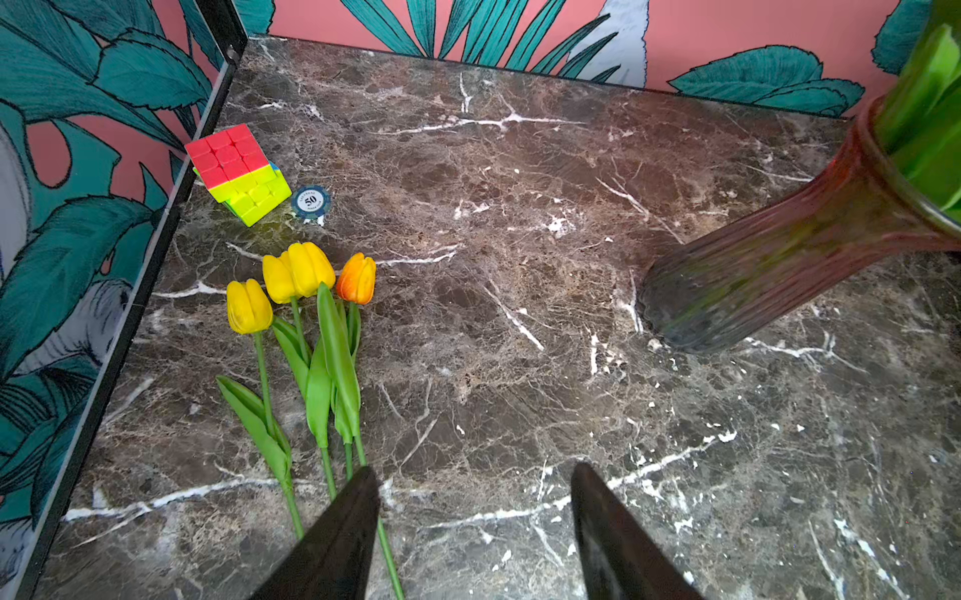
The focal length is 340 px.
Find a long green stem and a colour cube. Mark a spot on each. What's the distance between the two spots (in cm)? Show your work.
Long green stem: at (258, 336), depth ≈ 29.9 cm
Colour cube: at (245, 184), depth ≈ 31.0 cm
Offset in the image plane ≈ 13.1 cm
Depth offset = 31.0 − 29.9 = 1.1 cm
Straight-line distance = √(offset in the image plane² + depth offset²) = √(13.1² + 1.1²) = 13.1 cm
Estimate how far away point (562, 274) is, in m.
0.374
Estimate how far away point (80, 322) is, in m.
0.298
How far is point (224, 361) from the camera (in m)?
0.294
